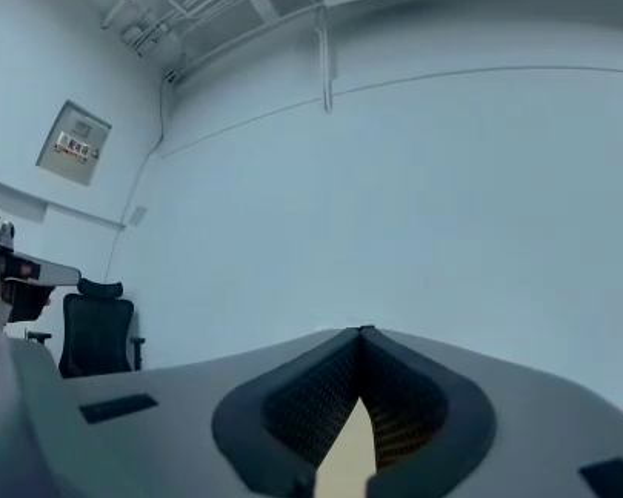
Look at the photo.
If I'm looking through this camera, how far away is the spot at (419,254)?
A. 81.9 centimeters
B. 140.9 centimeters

A

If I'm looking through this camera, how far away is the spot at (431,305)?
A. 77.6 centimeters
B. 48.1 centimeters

A

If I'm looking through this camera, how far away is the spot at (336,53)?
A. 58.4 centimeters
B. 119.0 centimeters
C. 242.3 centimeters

B

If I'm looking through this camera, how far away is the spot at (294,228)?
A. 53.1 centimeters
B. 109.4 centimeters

B

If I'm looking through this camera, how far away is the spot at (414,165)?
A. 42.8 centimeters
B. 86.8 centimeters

B

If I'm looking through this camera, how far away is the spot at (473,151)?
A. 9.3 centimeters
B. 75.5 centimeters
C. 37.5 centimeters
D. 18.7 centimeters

B

